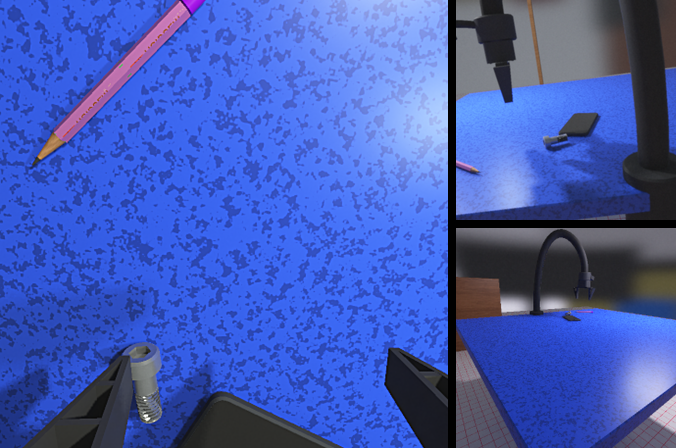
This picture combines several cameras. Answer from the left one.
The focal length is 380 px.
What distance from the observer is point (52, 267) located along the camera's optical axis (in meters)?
0.233

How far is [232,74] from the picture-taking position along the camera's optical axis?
209mm

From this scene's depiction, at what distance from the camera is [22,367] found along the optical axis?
25.1 cm

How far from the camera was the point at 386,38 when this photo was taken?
209mm

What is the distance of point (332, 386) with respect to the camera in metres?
0.268

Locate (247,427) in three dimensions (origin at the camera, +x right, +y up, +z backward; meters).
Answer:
(0.016, -0.139, -0.264)

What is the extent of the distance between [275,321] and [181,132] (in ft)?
0.442

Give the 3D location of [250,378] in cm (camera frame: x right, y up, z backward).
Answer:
(1.7, -10.6, -26.3)

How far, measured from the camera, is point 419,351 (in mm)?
264

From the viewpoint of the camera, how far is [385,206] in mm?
235

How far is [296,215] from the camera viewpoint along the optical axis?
233 mm

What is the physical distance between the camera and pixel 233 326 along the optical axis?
251 mm

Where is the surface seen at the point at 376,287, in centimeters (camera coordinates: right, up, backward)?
(9.5, -4.0, -24.9)
